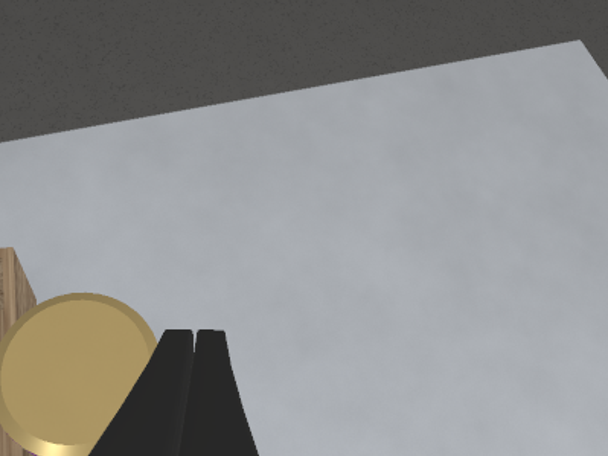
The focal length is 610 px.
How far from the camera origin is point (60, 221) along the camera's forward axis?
1.127ft

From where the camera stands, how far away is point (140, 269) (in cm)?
34.3

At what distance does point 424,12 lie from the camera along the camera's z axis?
1.664 metres

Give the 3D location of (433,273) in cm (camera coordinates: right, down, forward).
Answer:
(7.9, 2.8, 38.8)

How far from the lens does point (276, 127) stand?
1.340ft

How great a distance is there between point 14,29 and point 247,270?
4.118 feet

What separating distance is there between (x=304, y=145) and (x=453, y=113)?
11.8 cm

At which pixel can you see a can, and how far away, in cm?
(67, 374), 18.4 cm

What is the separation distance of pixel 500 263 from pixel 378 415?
13.2 cm

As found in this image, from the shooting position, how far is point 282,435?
12.74 inches

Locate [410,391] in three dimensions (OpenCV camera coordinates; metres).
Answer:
(0.059, 0.091, 0.352)

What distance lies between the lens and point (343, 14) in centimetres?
159.4

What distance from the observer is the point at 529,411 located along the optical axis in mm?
364

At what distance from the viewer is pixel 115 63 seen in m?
1.362

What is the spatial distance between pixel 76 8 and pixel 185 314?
1.297 meters
